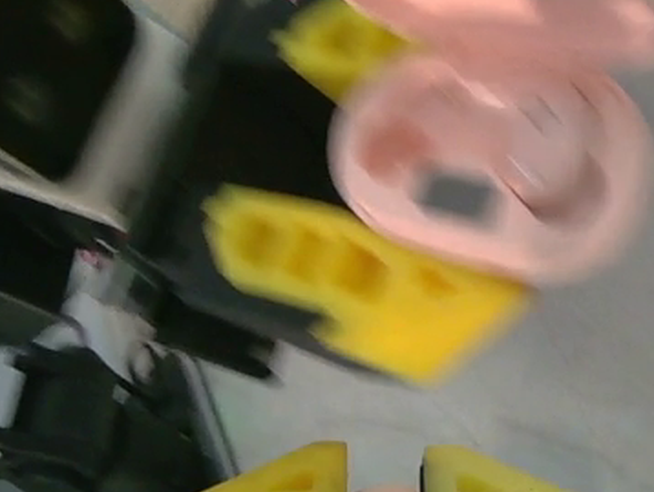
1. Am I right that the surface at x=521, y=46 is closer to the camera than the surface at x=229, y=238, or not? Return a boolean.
True
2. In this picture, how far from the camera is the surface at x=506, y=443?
The depth is 15.1 inches.
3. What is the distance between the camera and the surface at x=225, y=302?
Depth: 6.0 inches.
